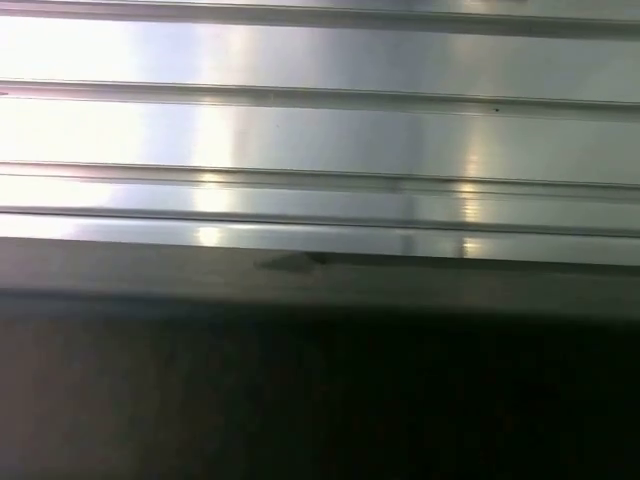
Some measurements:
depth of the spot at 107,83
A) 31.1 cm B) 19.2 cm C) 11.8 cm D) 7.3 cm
B
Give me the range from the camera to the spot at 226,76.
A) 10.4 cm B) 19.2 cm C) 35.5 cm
B
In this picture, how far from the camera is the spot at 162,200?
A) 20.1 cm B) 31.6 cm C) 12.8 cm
A
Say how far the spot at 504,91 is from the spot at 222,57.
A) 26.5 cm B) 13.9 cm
B
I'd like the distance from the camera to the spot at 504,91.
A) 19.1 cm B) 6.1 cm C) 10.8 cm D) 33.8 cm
A
